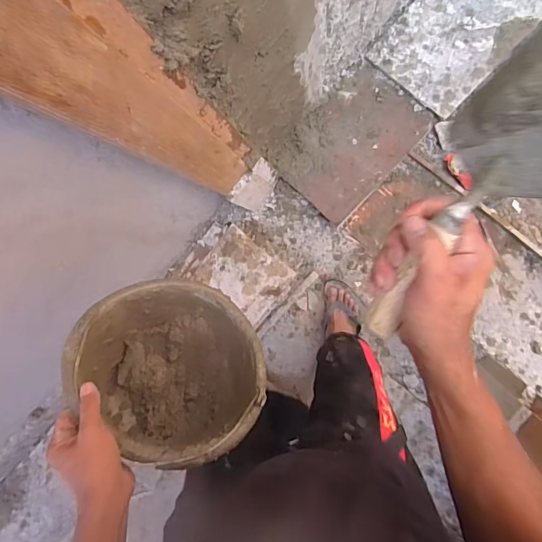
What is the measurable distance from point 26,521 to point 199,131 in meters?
1.602

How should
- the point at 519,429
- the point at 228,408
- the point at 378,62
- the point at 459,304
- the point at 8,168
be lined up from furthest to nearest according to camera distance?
the point at 378,62, the point at 519,429, the point at 228,408, the point at 8,168, the point at 459,304

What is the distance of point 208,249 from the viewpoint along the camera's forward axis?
129.9cm

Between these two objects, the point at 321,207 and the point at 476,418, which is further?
the point at 321,207

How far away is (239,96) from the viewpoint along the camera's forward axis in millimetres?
786

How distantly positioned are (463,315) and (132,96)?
1.370 ft

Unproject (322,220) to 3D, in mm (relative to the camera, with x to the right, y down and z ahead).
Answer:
(158, -164, 1272)

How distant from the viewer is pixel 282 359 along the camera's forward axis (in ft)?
4.569

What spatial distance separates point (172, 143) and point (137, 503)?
136.3 centimetres

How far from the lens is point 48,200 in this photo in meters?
0.627

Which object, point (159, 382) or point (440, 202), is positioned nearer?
point (440, 202)

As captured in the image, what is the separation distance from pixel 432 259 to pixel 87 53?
355mm

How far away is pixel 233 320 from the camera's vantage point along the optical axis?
2.216ft

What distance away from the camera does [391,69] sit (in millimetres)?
1175

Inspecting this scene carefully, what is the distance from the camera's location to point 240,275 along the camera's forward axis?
1.275 metres

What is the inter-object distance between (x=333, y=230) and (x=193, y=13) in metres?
0.831

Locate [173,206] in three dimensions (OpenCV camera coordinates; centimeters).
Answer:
(-23.1, -16.4, 101.5)

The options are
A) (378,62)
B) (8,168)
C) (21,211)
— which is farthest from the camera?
(378,62)

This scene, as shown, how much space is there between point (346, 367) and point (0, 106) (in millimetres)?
633

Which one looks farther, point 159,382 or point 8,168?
point 159,382

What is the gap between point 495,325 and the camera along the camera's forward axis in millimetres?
1197

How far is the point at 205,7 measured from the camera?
1.720ft

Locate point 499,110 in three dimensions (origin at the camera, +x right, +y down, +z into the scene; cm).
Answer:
(15.7, -11.2, 28.0)
